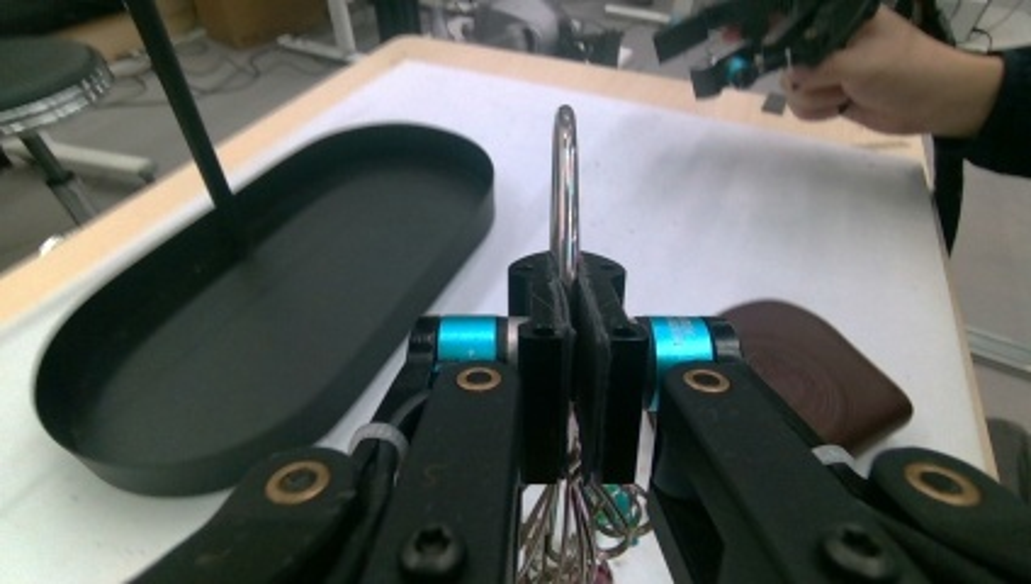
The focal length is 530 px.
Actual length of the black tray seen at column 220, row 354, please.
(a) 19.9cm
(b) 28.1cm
(b) 28.1cm

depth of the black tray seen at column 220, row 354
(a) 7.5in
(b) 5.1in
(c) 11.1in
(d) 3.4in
(c) 11.1in

